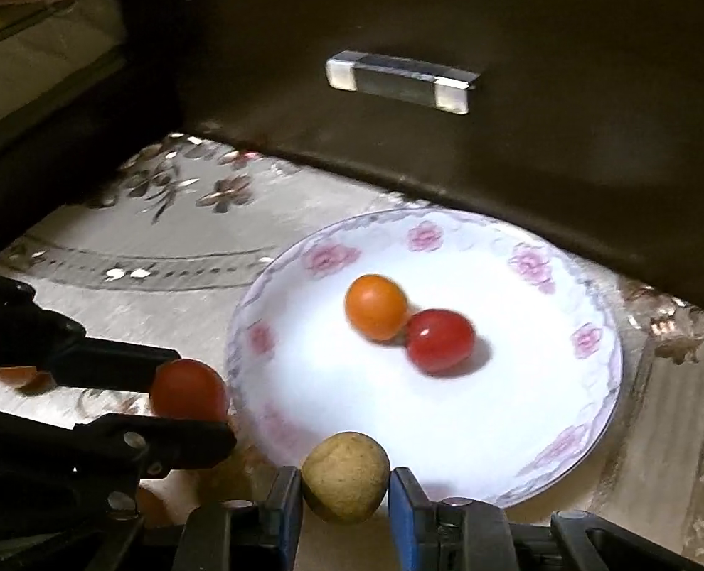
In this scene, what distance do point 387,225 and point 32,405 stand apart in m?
0.228

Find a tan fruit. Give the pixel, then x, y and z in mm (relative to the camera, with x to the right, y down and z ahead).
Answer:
(345, 476), at (-2, 51, 134)

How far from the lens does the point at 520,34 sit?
0.240 m

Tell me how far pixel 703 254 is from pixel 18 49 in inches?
19.50

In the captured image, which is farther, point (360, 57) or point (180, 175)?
point (180, 175)

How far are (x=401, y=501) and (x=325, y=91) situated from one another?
0.286 m

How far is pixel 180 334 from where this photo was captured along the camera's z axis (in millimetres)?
286

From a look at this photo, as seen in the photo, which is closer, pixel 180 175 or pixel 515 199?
pixel 515 199

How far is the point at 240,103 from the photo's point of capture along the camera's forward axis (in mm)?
387

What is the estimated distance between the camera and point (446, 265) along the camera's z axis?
0.956 ft

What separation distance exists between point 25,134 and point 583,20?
40.7cm

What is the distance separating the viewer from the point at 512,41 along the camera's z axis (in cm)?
24.5

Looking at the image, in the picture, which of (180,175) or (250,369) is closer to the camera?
(250,369)

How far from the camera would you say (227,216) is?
361 mm

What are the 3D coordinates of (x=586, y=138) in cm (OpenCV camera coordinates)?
(12.4, -8.1, 25.5)

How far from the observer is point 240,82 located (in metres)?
0.371

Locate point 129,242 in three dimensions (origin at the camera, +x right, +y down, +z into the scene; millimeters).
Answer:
(-157, -34, 352)

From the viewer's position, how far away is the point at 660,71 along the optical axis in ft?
0.680
